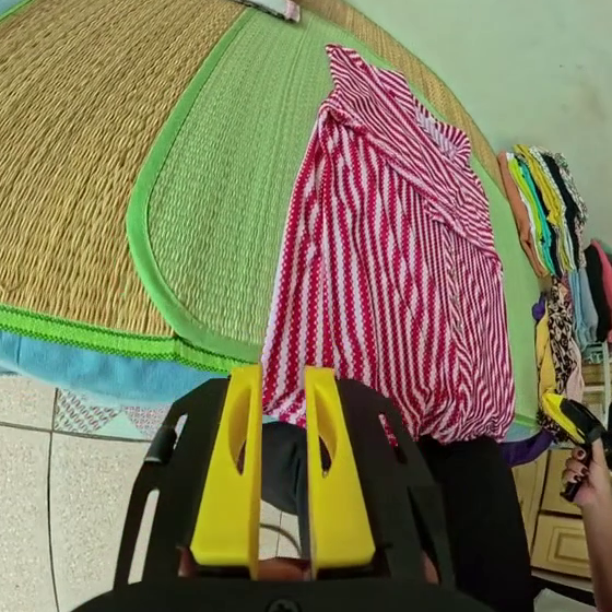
Measured from the camera, the surface at [35, 527] is 36.8 cm away.
Seen from the camera, the surface at [121, 395] lies at a depth of 18.7 cm.
For the surface at [340, 256] versus the surface at [19, 266], closer to the camera is the surface at [19, 266].
The z-distance from the camera to the surface at [35, 551] is 34.6 cm.
